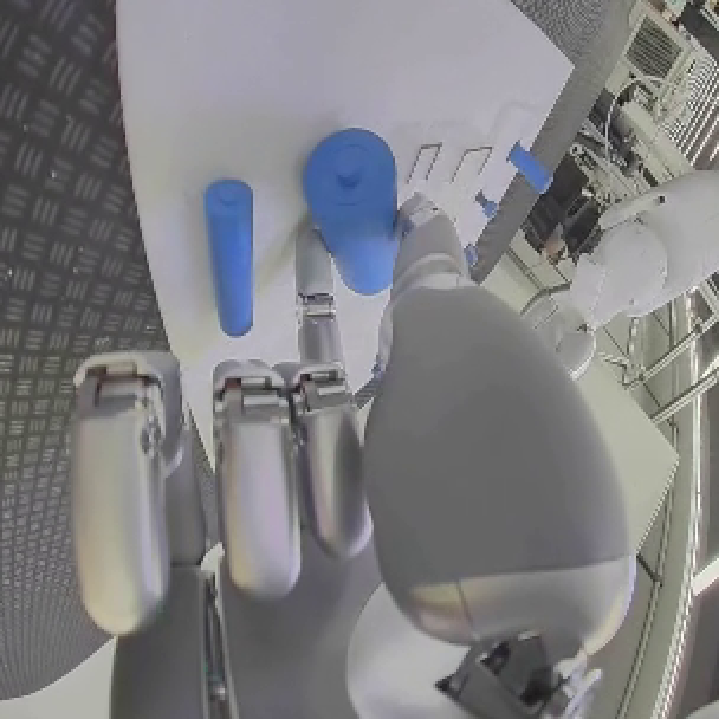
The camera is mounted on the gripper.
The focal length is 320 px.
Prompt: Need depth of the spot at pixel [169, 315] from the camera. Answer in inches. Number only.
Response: 4.3

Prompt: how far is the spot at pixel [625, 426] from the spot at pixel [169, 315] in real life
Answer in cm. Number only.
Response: 144.8

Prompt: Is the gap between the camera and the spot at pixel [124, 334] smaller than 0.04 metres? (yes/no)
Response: no

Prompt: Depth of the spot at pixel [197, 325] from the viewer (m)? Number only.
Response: 0.124

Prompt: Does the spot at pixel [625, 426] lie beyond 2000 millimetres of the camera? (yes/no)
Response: no

